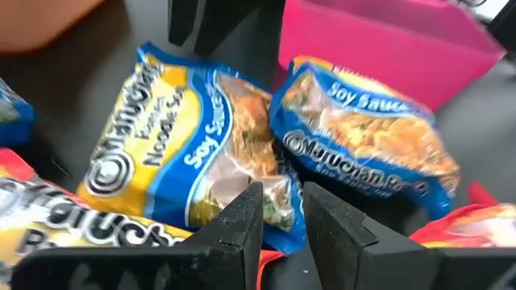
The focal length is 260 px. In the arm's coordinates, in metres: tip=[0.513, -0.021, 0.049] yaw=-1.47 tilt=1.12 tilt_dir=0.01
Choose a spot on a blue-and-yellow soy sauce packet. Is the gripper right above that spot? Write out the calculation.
Blue-and-yellow soy sauce packet: pixel (189, 145)
Where the gripper would land: (277, 208)
Gap right in the image ~ -0.044 m
Gap up in the image ~ 0.023 m
Image right, in the arm's axes = (cos(yaw), sin(yaw)) = (cos(-1.47), sin(-1.47)) = (0.101, -0.995)
Image up, in the arm's axes = (-sin(yaw), cos(yaw)) = (0.995, 0.101)
Move = gap right * image right + gap up * image up = -0.044 * (0.101, -0.995) + 0.023 * (0.995, 0.101) = (0.018, 0.046) m
New position = tip + move = (0.513, -0.021) + (0.018, 0.046) = (0.531, 0.025) m
Length of the move = sqrt(0.018**2 + 0.046**2) = 0.049 m
Lined up (within 0.02 m)? 0.049 >= 0.02, so no
